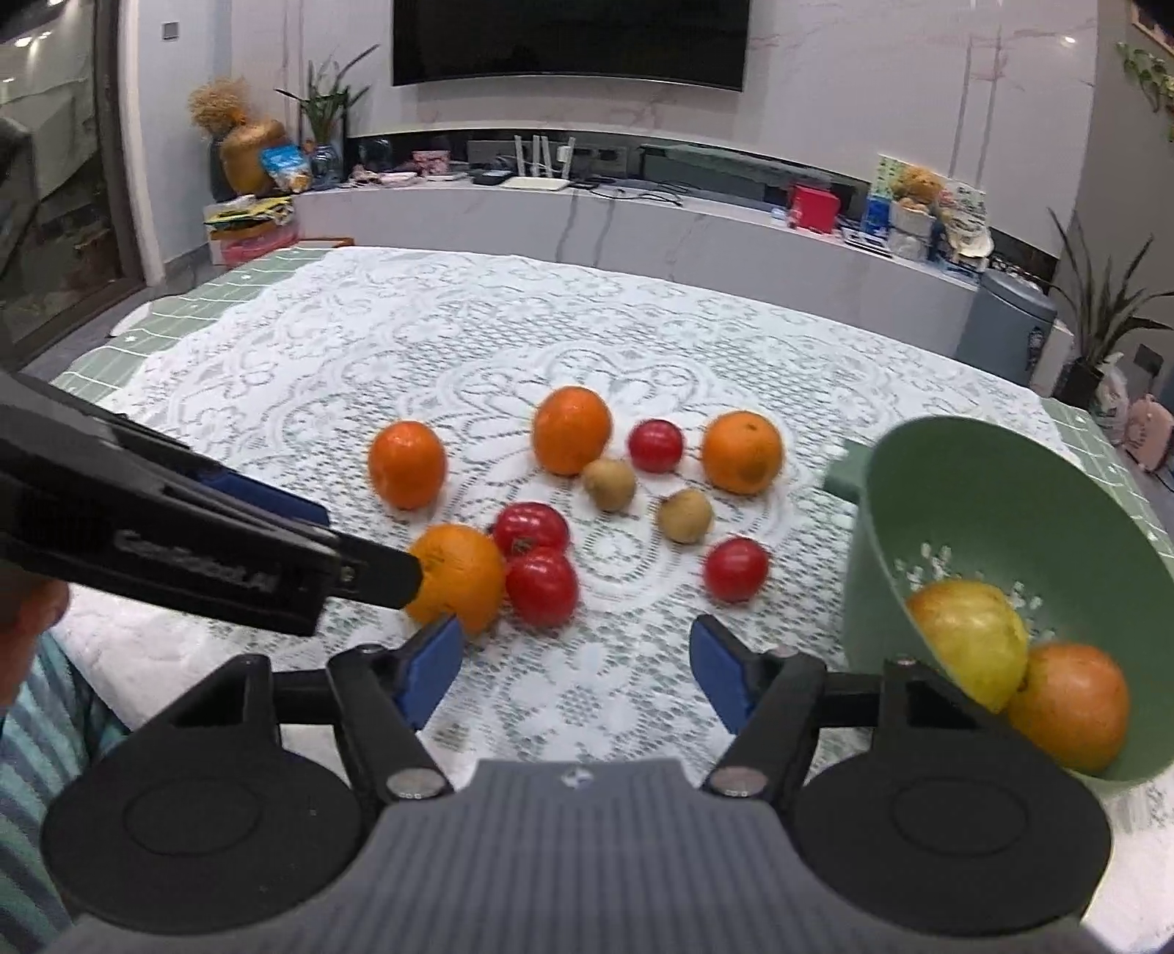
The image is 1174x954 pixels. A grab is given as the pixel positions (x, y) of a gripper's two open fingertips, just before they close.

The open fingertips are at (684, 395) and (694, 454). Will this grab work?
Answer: No

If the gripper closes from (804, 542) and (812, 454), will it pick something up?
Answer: No

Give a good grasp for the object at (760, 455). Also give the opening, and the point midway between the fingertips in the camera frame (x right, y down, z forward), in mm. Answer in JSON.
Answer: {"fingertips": [[671, 458], [792, 467]], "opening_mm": 74, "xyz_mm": [88, -18, 306]}

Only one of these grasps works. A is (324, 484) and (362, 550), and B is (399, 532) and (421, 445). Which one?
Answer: B

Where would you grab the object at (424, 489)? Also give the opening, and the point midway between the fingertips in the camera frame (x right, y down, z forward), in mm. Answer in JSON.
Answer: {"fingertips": [[342, 488], [484, 481]], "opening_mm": 76, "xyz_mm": [-87, -5, 275]}

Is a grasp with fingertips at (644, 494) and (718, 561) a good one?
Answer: No

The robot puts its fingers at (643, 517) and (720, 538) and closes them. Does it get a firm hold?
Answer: Yes

